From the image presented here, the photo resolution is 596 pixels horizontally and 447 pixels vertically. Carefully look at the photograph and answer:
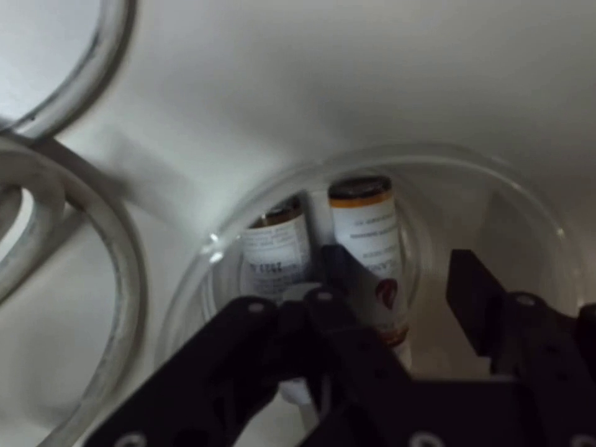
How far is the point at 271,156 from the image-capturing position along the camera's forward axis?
174 mm

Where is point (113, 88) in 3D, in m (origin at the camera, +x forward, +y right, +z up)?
(0.159, -0.063, 0.046)

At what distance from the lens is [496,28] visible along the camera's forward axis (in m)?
0.182

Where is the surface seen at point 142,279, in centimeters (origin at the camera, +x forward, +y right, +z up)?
(17.5, -5.9, -2.1)

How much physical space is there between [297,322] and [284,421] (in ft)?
0.305

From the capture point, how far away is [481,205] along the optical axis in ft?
0.648

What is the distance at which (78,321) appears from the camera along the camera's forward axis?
6.81 inches

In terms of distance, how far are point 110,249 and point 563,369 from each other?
0.142 metres

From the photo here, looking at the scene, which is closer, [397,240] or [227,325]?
[227,325]

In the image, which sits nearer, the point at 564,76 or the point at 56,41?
the point at 56,41

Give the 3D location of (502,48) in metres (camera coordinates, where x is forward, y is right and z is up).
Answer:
(0.184, 0.084, 0.072)

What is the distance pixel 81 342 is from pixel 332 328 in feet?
0.377

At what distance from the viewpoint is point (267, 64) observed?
16.7 cm

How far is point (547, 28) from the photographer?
7.33 inches

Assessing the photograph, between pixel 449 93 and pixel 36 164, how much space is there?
14.8 cm

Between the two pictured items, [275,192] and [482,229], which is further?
[482,229]

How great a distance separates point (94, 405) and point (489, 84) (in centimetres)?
20.1

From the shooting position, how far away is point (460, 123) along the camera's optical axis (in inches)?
7.37

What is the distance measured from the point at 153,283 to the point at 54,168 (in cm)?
5.4

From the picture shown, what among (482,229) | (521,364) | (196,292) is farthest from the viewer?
(482,229)

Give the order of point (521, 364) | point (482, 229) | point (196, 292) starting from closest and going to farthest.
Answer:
point (521, 364) → point (196, 292) → point (482, 229)

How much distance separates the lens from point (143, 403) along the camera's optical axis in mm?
86

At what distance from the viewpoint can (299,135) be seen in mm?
175
